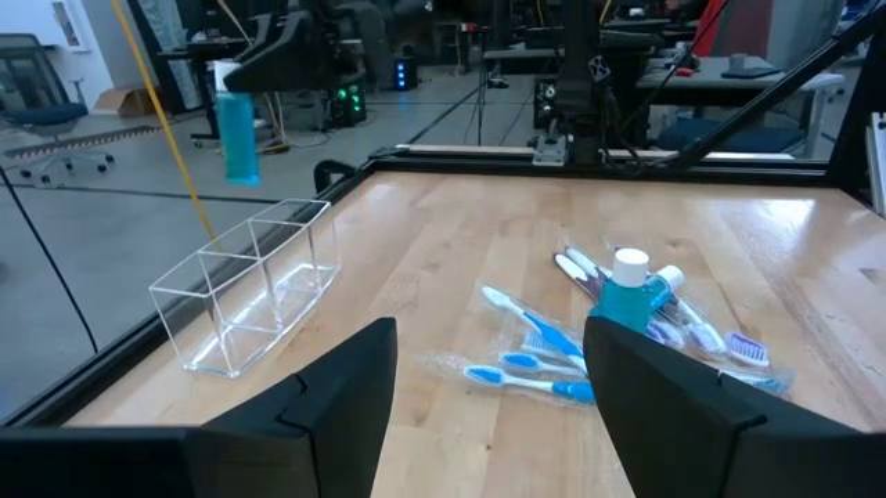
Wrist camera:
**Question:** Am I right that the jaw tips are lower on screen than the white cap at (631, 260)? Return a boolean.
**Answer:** true

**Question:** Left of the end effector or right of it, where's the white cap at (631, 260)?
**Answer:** right

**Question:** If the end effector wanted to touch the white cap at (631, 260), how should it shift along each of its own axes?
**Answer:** right: 4.7 inches, down: 2.2 inches, forward: 7.7 inches

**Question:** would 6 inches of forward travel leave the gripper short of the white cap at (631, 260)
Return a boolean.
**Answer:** true

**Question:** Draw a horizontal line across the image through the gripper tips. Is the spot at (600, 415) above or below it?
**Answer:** below

